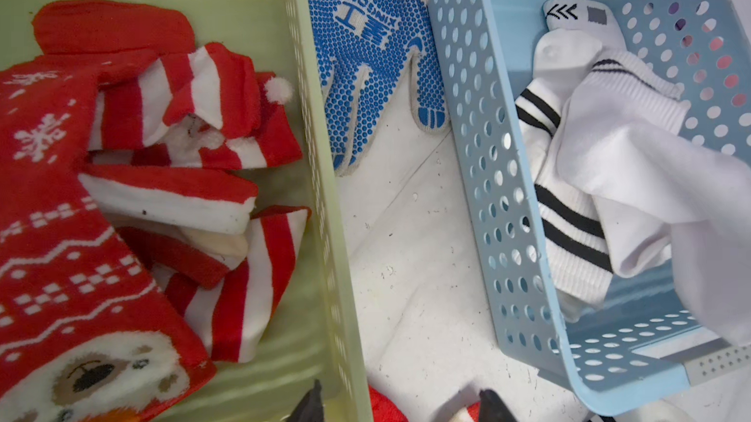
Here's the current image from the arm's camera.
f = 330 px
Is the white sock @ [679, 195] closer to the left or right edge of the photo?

right

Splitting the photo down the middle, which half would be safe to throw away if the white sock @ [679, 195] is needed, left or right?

left

